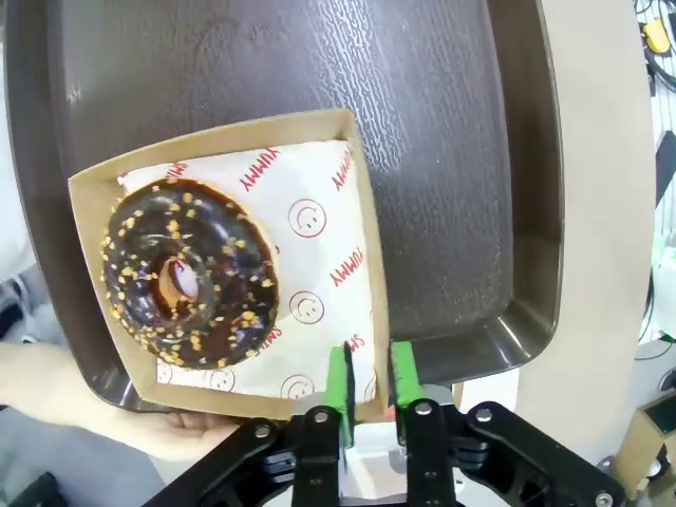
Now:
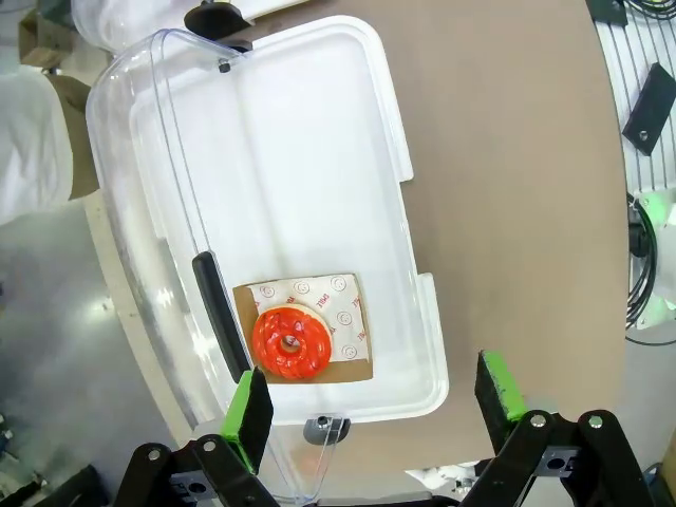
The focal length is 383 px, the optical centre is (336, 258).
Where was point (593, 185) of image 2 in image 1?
[632, 247]
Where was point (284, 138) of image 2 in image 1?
hidden
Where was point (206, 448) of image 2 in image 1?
on the gripper
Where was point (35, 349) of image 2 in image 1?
out of view
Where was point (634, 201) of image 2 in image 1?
hidden
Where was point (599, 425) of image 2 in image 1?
on the gripper
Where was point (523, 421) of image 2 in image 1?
on the gripper
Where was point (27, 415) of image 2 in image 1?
out of view
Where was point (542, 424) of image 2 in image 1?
on the gripper
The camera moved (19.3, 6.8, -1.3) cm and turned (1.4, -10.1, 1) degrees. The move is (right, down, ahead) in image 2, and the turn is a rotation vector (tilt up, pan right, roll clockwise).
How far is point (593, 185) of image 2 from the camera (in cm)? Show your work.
In image 1: (632, 247)
Lens distortion: too large to triangulate
Depth by eye ≈ 35.2 cm
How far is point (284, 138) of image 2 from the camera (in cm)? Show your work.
In image 1: hidden, so can't triangulate
Depth by eye ≈ 38.7 cm
